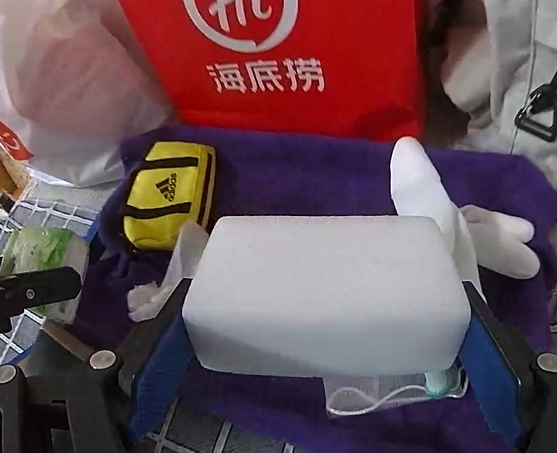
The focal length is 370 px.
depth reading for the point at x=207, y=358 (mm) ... 107
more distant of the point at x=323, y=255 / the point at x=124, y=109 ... point at x=124, y=109
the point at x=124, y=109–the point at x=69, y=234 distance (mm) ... 170
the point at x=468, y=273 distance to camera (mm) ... 159
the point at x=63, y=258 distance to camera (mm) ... 197
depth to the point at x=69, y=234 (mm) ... 203
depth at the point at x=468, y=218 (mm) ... 204
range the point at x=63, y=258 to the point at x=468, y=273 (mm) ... 221
